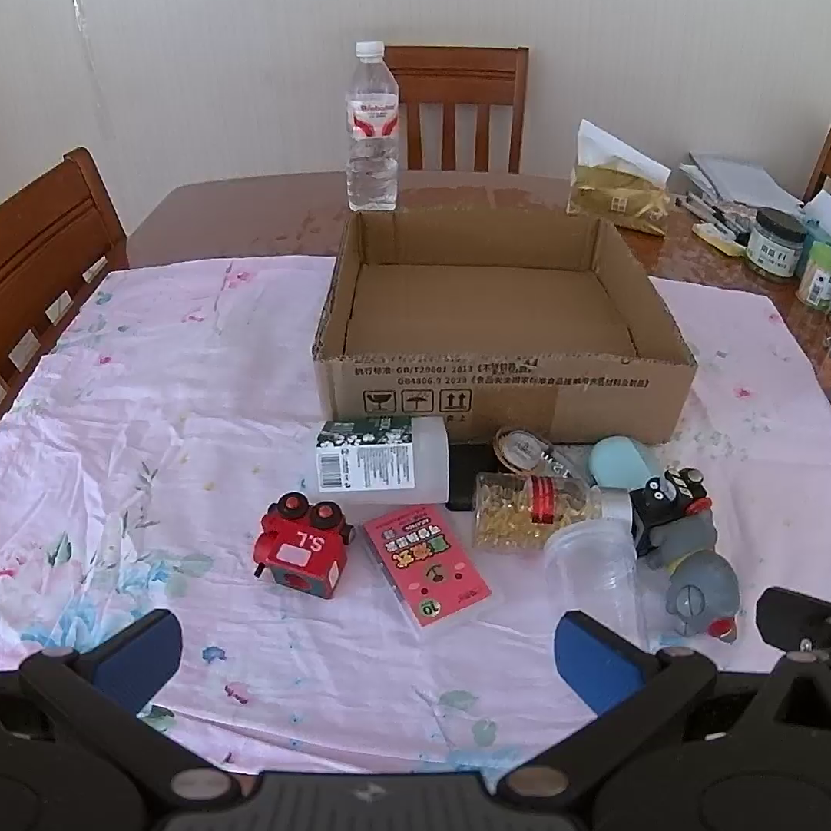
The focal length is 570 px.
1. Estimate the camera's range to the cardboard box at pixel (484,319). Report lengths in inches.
about 18.4 in
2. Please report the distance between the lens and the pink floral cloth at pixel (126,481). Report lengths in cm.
about 37.6 cm
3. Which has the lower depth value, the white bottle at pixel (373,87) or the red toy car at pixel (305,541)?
the red toy car
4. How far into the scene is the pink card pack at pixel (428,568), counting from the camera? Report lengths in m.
about 0.318 m
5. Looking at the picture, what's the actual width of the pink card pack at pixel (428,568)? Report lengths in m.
about 0.047 m
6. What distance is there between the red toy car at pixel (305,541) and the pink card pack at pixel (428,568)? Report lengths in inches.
about 2.8 in
